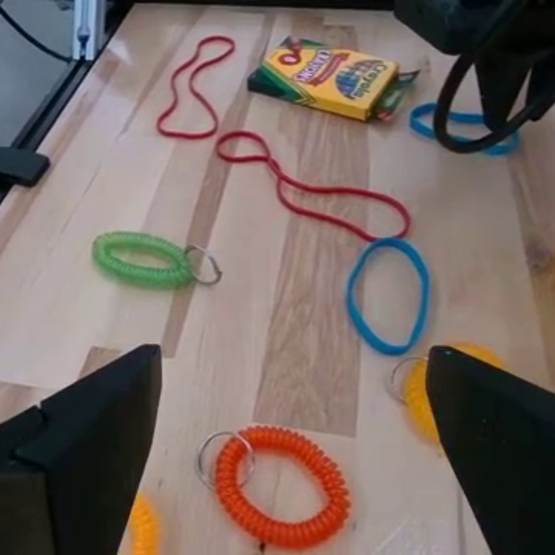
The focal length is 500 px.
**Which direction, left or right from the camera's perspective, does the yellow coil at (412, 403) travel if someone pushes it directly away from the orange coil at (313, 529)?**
Right.

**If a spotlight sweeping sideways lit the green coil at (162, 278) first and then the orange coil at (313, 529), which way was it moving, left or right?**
Right.

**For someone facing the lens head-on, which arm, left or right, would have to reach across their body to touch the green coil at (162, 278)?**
Left.

